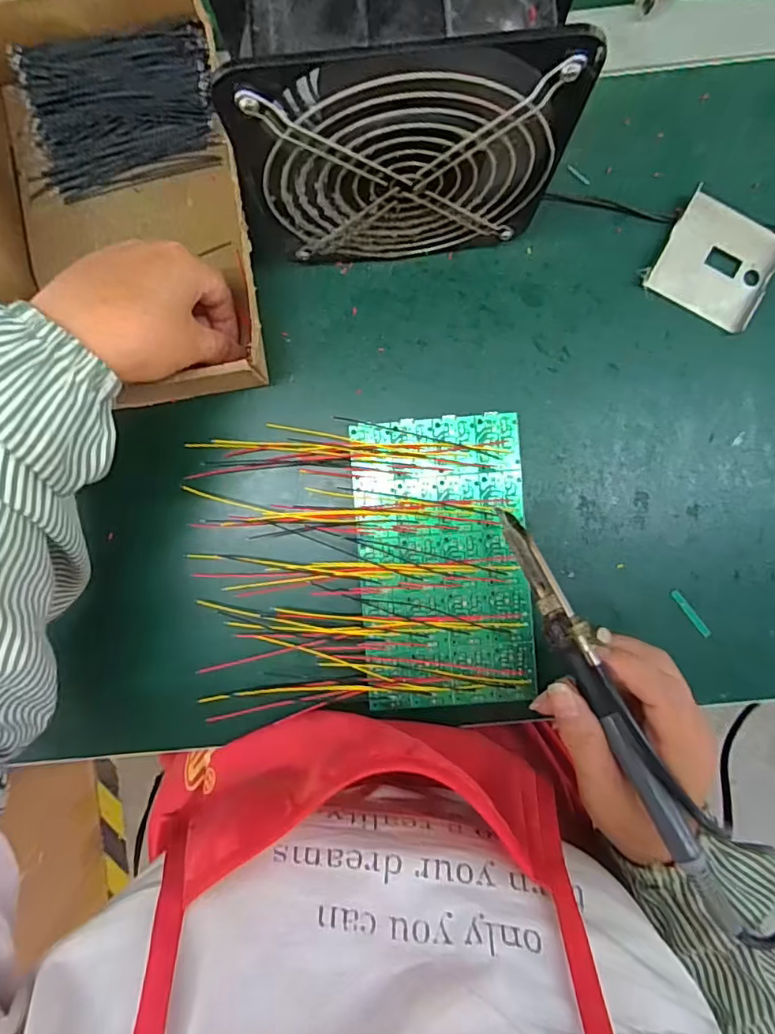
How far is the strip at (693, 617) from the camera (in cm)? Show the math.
Edges: (672, 590), (708, 637)
True size across the view ≈ 3.8 cm
Size in the image = √((708 − 672)² + (637 − 590)²) = 59 px
Focal length ≈ 540 px
Distance = focal length × true size ÷ size in the image = 540 × 3.8 ÷ 59 = 34.8 cm
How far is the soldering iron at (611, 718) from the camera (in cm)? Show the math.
Edges: (501, 510), (744, 937)
True size across the view ≈ 24.4 cm
Size in the image = √((744 − 501)² + (937 − 510)²) = 491 px
Distance = focal length × true size ÷ size in the image = 540 × 24.4 ÷ 491 = 26.8 cm
